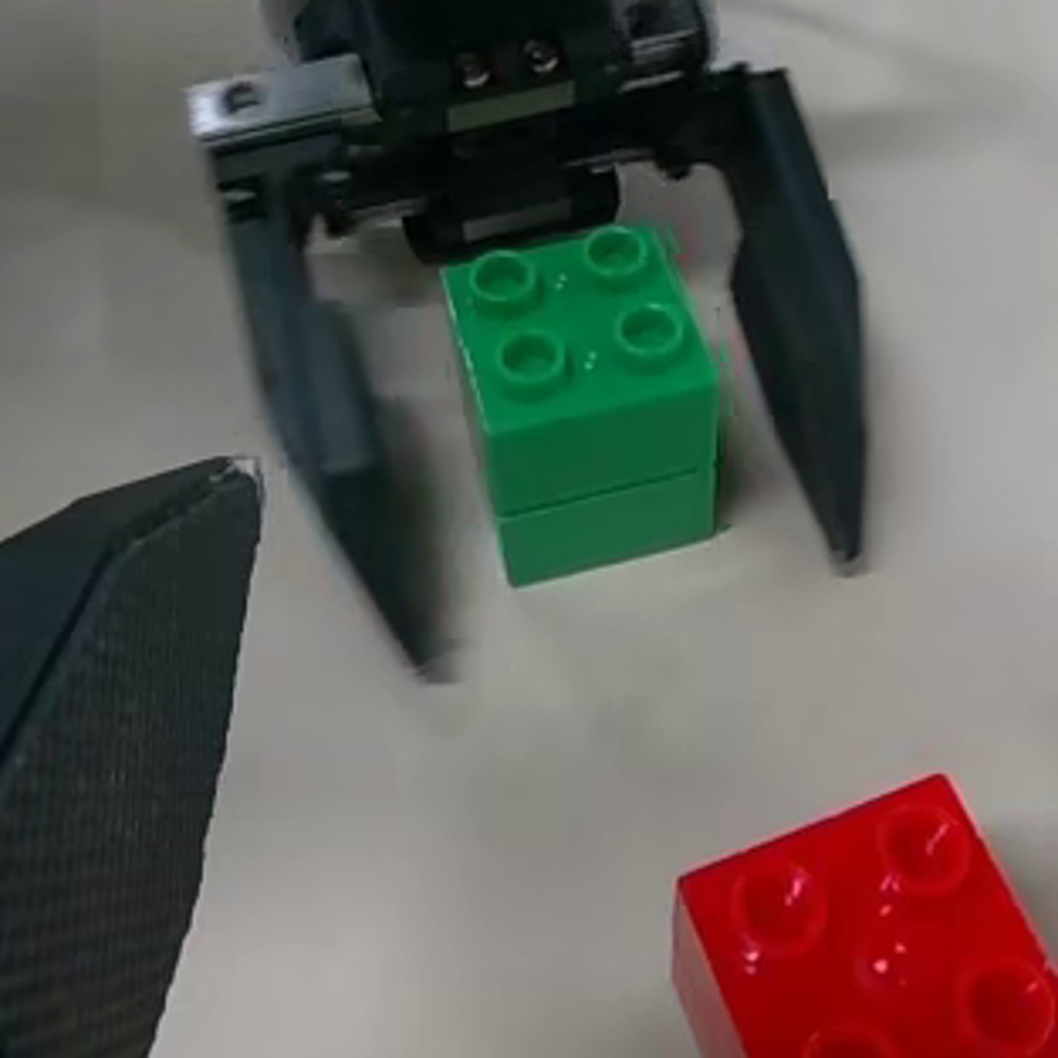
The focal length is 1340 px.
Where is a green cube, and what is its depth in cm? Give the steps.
Position in the image: (586, 359)
Endpoints: (562, 240), (616, 488)
Apparent size = sqrt((616 - 562)**2 + (488 - 240)**2) = 254 px
Actual size ~ 3.4 cm
Depth = focal length * actual size / apparent size = 1340 * 3.4 / 254 = 17.9 cm
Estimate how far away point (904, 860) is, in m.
0.13
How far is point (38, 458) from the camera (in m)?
0.21
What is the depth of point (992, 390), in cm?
20.7
